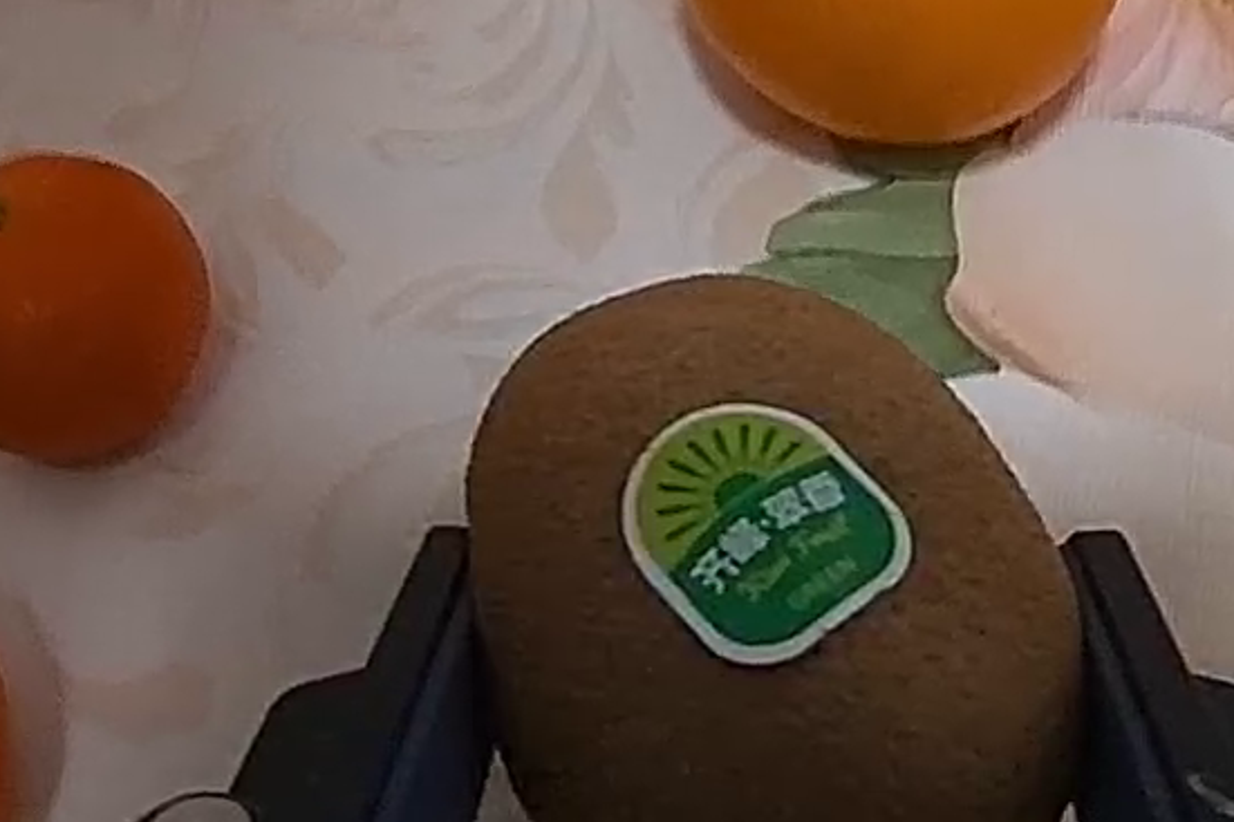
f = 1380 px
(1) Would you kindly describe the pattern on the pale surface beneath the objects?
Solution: It has faint beige swirls and teardrop shapes, with a green leaf design printed on it.
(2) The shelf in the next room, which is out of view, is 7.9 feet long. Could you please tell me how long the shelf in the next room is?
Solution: 7.9 feet
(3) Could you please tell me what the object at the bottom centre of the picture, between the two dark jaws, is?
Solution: A kiwi fruit
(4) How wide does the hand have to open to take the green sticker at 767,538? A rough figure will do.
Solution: About 2 cm.
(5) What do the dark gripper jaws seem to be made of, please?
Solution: Black plastic, it seems
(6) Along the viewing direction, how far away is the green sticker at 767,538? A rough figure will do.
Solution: About 10 cm.
